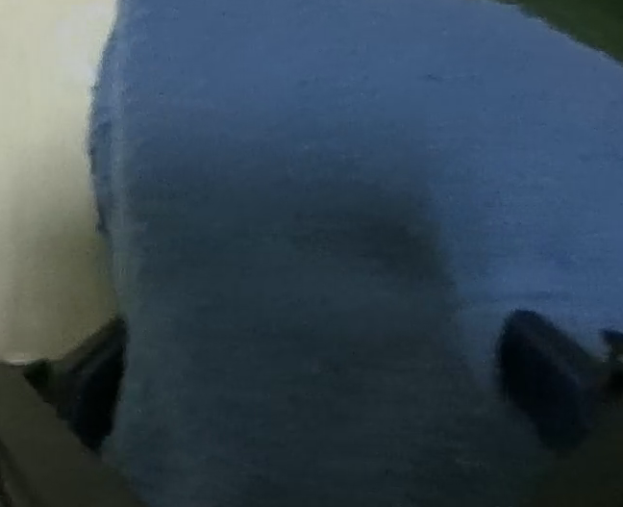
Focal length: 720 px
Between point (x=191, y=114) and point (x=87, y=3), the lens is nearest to point (x=191, y=114).
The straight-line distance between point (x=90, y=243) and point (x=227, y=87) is 64 mm.
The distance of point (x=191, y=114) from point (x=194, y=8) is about 24 mm.
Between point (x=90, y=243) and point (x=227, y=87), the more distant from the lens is point (x=90, y=243).
